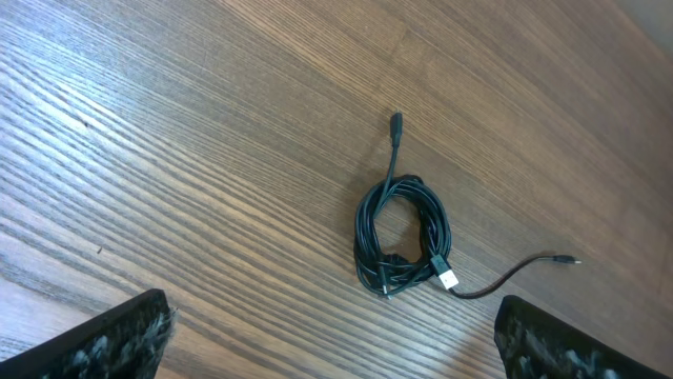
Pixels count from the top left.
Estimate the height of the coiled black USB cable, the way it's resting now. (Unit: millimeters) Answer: 31 millimetres
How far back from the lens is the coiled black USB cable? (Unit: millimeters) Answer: 277 millimetres
